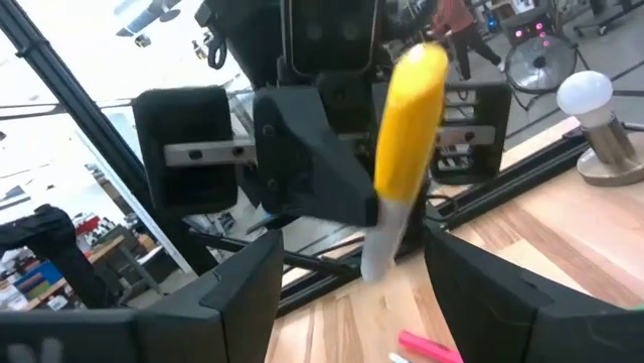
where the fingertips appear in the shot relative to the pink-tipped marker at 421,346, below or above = above
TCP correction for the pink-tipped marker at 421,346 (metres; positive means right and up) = [0.10, -0.26]
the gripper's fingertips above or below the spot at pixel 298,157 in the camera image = below
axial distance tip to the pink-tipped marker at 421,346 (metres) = 0.19
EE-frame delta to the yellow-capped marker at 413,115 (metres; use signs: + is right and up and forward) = [0.01, 0.05, -0.03]
